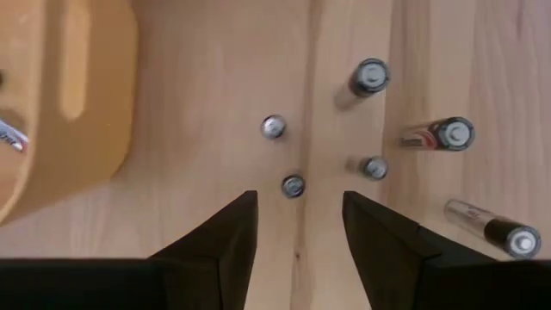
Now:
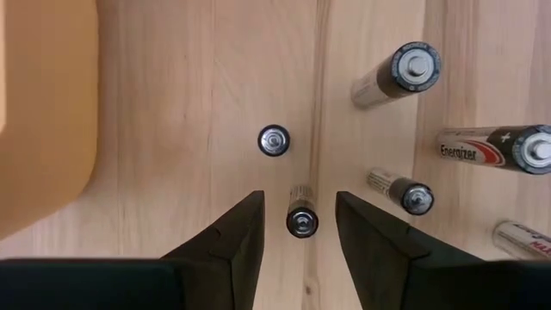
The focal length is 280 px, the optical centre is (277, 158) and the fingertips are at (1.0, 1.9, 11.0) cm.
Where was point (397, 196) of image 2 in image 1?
[361, 170]
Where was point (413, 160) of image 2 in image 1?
[382, 150]
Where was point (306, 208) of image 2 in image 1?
[297, 175]
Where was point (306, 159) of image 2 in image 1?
[299, 149]
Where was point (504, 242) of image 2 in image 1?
[451, 215]
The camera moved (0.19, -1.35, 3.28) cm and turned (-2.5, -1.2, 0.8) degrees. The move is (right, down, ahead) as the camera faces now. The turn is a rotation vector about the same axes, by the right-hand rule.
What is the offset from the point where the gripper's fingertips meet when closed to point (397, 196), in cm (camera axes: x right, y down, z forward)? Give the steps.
In image 1: (361, 170)
Lens distortion: small
Without the rotation = (361, 170) rotated by (2.5, 1.2, -0.8) degrees = (367, 157)
Shift in y = 157 - 196 = -39 px
Pixels from centre = 157 - 158 = -1 px
Depth = (focal length × move down - pixels from centre × move ahead) / shift = (280 × (-1.35) - (-1) × 3.28) / (-39) = (-378 - (-3.28)) / (-39) = -374.72 / (-39) = 9.6 cm
Right of the camera = (x - centre x) × depth / focal length = (397 - 277) × 9.6 / 280 = 4.1 cm
Down from the camera = (y - centre y) × depth / focal length = (196 - 158) × 9.6 / 280 = 1.3 cm
Offset = (right, down, depth) - fingertips = (4.1, 1.3, 9.6) - (1.0, 1.9, 11.0) = (3.1, -0.6, -1.4) cm
Would closing now pinch that exact spot? maybe
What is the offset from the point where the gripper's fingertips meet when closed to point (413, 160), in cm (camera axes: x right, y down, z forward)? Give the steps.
In image 1: (382, 150)
Lens distortion: small
Without the rotation = (382, 150) rotated by (2.5, 1.2, -0.8) degrees = (389, 136)
Shift in x = 389 - 413 = -24 px
Pixels from centre = 389 - 277 = 112 px
Depth = (focal length × move right - pixels from centre × move ahead) / shift = (280 × 0.19 - 112 × 3.28) / (-24) = (53.2 - 367.36) / (-24) = -314.16 / (-24) = 13.1 cm
Right of the camera = (x - centre x) × depth / focal length = (413 - 277) × 13.1 / 280 = 6.4 cm
Down from the camera = (y - centre y) × depth / focal length = (160 - 158) × 13.1 / 280 = 0.1 cm
Offset = (right, down, depth) - fingertips = (6.4, 0.1, 13.1) - (1.0, 1.9, 11.0) = (5.4, -1.8, 2.1) cm
Would closing now pinch that exact spot? no
